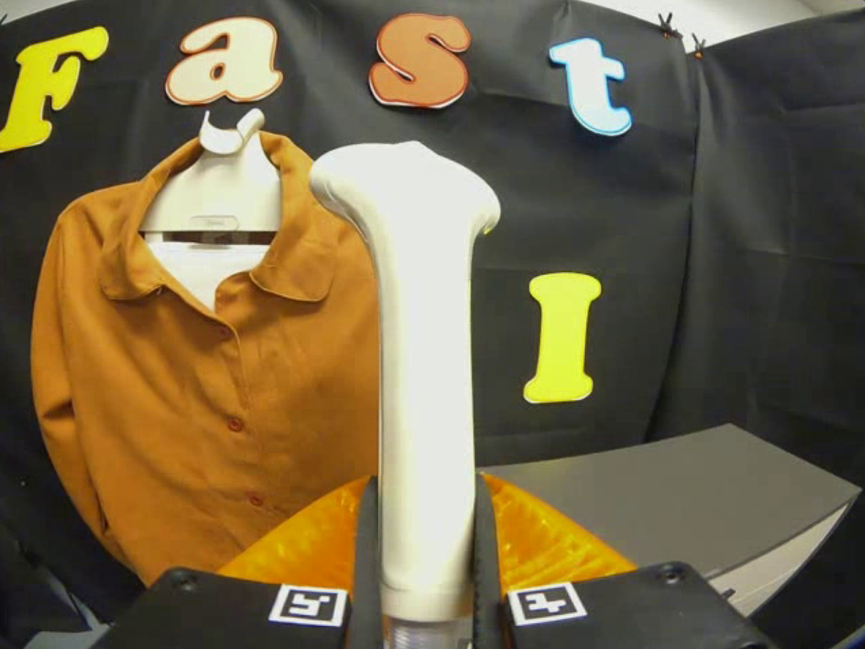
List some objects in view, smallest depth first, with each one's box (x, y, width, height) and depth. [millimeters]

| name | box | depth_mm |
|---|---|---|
| brown button-up shirt | [30, 132, 349, 452] | 356 |
| white clothes hanger | [139, 109, 143, 125] | 378 |
| yellow letter | [166, 18, 117, 87] | 696 |
| yellow letter | [524, 272, 77, 131] | 885 |

